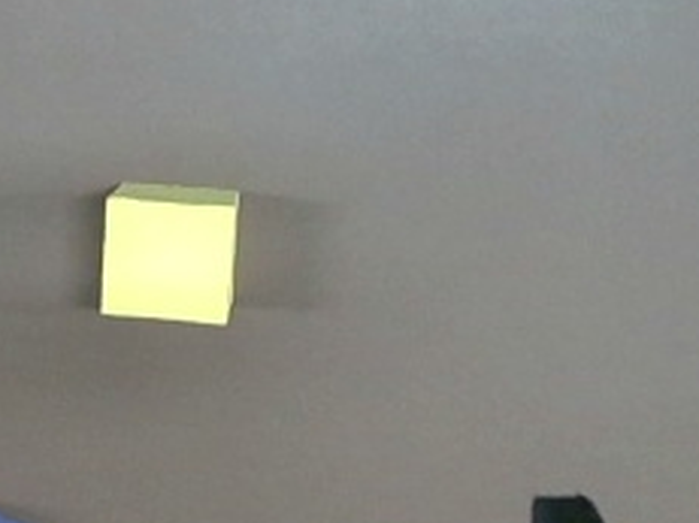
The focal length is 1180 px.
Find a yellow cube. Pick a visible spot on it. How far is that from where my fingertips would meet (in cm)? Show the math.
Where the fingertips would meet: pixel (190, 515), depth: about 16.4 cm
Yellow cube: pixel (170, 234), depth: about 57.6 cm
Forward = object depth - fingertip depth = 57.6 - 16.4 = 41.2 cm
Right of the fingertips: about -3.7 cm
Down from the fingertips: about 1.1 cm
Total distance = sqrt(forward^2 + right^2 + down^2) = sqrt(41.2^2 + (-3.7)^2 + 1.1^2) = 41.4 cm
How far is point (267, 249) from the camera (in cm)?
63.3
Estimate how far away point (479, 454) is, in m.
0.64
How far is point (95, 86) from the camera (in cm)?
62.8
